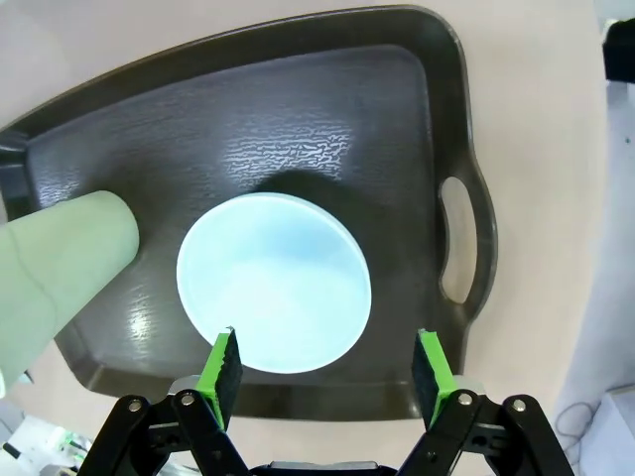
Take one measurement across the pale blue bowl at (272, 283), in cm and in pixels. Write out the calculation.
Real size ≈ 11.2 cm
Opposite edges: (190, 228), (361, 335)
Apparent size = sqrt((361 - 190)^2 + (335 - 228)^2) = 202 px
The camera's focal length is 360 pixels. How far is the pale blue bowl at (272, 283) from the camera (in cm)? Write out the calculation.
Depth = focal length * real size / apparent size = 360 * 11.2 / 202 = 20.0 cm
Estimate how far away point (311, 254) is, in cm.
18.8
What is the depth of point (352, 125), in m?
0.211
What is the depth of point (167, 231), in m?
0.254
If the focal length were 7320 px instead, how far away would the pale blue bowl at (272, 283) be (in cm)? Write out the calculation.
Depth = focal length * real size / apparent size = 7320 * 11.2 / 202 = 405.9 cm
